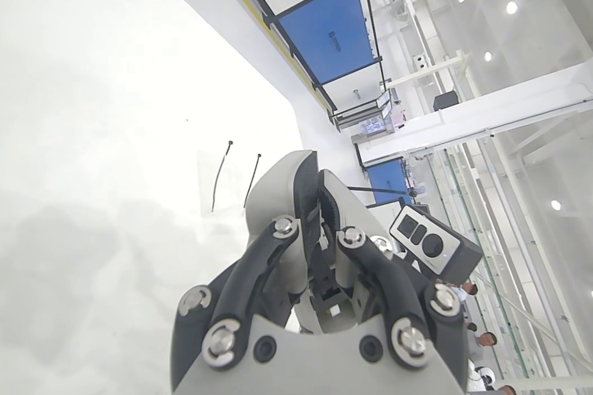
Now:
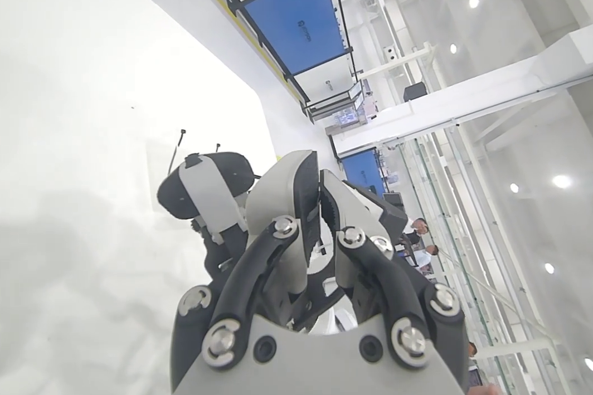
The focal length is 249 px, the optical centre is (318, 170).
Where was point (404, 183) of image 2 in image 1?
[432, 195]
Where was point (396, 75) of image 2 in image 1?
[426, 84]
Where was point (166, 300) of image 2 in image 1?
hidden
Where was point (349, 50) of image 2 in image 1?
[378, 59]
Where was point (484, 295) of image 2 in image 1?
[519, 321]
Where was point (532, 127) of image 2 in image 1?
[576, 140]
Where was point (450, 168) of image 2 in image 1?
[483, 181]
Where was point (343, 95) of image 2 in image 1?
[370, 104]
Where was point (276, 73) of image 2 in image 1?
[305, 82]
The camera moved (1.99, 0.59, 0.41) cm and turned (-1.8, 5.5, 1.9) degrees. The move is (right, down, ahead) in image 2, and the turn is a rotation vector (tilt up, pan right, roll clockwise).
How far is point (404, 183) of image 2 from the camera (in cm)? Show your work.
In image 1: (432, 195)
Lens distortion: small
Corrected for the turn = (432, 195) rotated by (1.8, -5.5, -1.9) degrees = (405, 183)
Parallax in x = 405 - 404 = 1 px, too small to triangulate
Depth by eye ~ 566.2 cm
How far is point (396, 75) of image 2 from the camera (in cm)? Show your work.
In image 1: (426, 84)
Lens distortion: small
Corrected for the turn = (426, 84) rotated by (1.8, -5.5, -1.9) degrees = (397, 75)
Parallax in x = 397 - 396 = 1 px, too small to triangulate
Depth by eye ~ 523.5 cm
